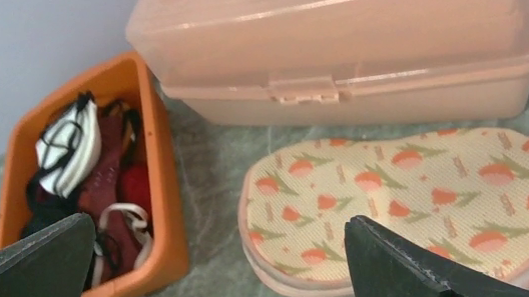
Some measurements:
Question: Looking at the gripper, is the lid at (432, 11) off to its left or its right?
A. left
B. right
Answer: B

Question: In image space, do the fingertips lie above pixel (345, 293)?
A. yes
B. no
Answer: A

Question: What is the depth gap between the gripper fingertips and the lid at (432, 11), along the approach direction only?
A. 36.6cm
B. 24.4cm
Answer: B

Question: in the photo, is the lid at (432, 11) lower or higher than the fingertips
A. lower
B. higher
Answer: B

